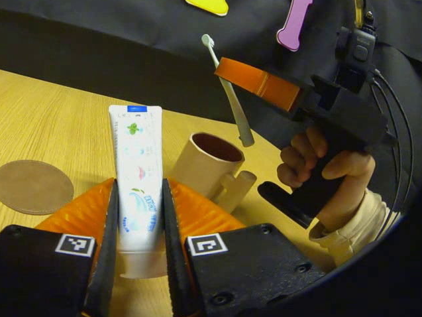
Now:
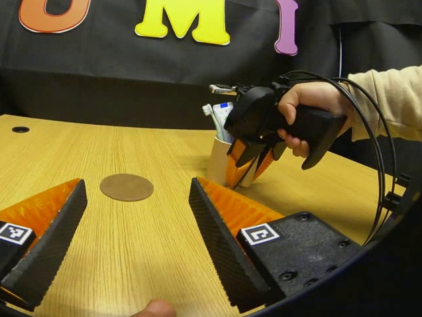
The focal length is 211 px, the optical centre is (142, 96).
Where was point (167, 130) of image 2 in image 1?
[123, 104]
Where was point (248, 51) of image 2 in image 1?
[246, 30]
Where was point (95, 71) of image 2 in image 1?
[50, 15]
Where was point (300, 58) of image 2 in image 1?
[298, 56]
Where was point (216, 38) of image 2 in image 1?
[211, 5]
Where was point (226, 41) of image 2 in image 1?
[222, 12]
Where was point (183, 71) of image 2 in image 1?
[160, 33]
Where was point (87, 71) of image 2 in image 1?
[40, 14]
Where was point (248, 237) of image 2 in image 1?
on the gripper
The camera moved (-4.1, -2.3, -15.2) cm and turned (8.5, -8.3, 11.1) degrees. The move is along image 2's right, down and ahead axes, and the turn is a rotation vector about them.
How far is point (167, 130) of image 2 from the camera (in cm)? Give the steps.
In image 1: (123, 104)
Lens distortion: too large to triangulate
Depth by eye ~ 70.0 cm
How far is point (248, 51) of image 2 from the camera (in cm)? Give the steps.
In image 1: (246, 30)
Lens distortion: too large to triangulate
Depth by eye ~ 70.2 cm
